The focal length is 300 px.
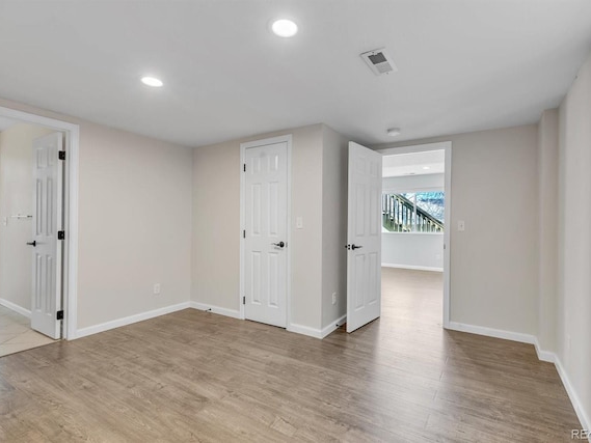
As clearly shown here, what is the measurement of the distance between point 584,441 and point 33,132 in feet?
18.8

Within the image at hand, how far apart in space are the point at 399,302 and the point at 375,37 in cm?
398

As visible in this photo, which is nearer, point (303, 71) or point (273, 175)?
point (303, 71)

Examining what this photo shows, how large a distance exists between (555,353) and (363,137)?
289 centimetres

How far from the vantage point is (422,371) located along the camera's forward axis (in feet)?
8.17

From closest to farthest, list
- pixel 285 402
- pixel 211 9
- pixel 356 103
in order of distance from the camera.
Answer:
pixel 211 9 < pixel 285 402 < pixel 356 103

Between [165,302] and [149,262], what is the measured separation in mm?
600

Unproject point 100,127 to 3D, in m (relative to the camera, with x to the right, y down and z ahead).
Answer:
(-2.15, -1.04, 3.44)

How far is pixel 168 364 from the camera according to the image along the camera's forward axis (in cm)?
266

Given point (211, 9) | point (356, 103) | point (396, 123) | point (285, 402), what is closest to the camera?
point (211, 9)

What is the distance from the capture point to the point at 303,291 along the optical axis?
11.1 ft

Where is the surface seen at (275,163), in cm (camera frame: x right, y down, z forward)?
(-23, -69, 361)

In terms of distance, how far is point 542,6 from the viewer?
140 centimetres

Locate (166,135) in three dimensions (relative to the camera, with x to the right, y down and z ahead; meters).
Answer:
(-1.58, -1.06, 3.82)

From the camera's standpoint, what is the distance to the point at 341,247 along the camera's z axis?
369 centimetres

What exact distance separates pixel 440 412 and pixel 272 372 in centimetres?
125

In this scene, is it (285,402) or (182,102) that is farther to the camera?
(182,102)

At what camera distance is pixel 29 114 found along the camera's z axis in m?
2.90

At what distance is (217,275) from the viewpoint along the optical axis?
4.17 metres

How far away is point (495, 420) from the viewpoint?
72.8 inches

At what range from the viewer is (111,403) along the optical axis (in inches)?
82.6

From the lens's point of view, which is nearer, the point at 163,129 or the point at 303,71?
the point at 303,71

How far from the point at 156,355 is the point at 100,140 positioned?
2374 mm
